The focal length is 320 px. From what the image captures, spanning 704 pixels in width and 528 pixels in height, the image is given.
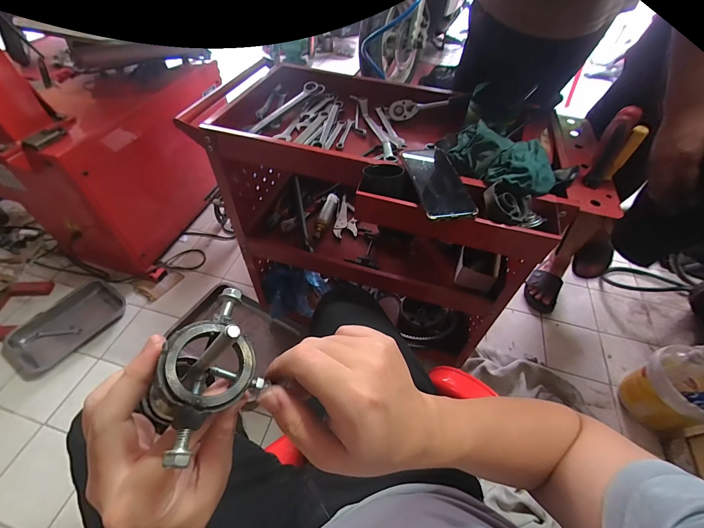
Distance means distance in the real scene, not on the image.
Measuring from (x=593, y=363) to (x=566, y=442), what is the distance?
3.155ft

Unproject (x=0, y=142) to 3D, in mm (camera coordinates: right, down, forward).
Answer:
(-868, -299, 788)

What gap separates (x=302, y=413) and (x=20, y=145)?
1.057 meters

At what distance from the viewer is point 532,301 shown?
3.767ft

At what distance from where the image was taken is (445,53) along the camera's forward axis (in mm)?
1610

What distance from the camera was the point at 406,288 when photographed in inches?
30.86

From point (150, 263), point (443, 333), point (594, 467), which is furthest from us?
point (150, 263)

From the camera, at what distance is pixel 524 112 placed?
635 mm

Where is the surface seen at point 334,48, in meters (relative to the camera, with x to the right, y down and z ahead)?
(-0.123, -1.502, 2.230)

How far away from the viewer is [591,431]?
0.993 feet

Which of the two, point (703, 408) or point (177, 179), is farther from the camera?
point (177, 179)

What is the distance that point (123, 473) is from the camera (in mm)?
171

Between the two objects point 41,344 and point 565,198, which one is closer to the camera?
point 565,198

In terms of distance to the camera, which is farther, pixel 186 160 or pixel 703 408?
pixel 186 160

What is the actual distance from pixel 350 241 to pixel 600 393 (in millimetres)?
894

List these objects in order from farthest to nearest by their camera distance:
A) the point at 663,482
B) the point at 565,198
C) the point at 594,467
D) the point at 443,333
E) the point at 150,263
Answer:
the point at 150,263 > the point at 443,333 > the point at 565,198 > the point at 594,467 > the point at 663,482

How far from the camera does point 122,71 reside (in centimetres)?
108.3

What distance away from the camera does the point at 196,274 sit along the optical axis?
1.211m

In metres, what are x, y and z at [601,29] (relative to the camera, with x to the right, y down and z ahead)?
(0.459, -0.431, 0.586)

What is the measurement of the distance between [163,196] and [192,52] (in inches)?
19.91

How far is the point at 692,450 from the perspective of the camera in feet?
2.614

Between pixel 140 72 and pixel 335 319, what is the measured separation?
1.138 meters

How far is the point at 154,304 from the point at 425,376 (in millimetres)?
1011
